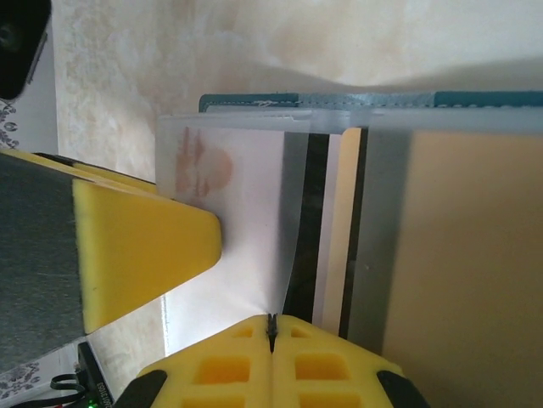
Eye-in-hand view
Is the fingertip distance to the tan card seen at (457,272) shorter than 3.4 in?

yes

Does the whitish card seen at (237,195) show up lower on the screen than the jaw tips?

no

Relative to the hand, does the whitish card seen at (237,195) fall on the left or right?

left

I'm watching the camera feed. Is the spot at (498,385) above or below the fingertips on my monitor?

below

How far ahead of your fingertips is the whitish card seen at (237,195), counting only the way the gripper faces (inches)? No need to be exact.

1 in

